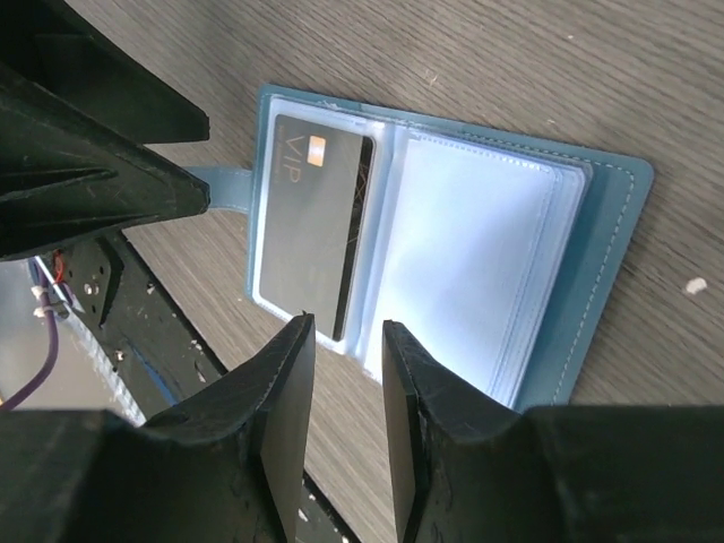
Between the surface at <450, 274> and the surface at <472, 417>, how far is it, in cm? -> The surface at <450, 274> lies at a distance from the surface at <472, 417> of about 9.3 cm.
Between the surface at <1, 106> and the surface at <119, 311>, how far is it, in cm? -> The surface at <1, 106> lies at a distance from the surface at <119, 311> of about 23.4 cm.
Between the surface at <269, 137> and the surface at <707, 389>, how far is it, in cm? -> The surface at <269, 137> lies at a distance from the surface at <707, 389> of about 17.9 cm.
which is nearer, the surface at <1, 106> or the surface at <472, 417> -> Of the surface at <1, 106> and the surface at <472, 417>, the lower depth value goes to the surface at <472, 417>.
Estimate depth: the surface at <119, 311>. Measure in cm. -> The distance from the camera to the surface at <119, 311> is 35.0 cm.
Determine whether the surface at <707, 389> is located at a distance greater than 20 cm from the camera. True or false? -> false
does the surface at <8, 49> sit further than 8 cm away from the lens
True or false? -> true
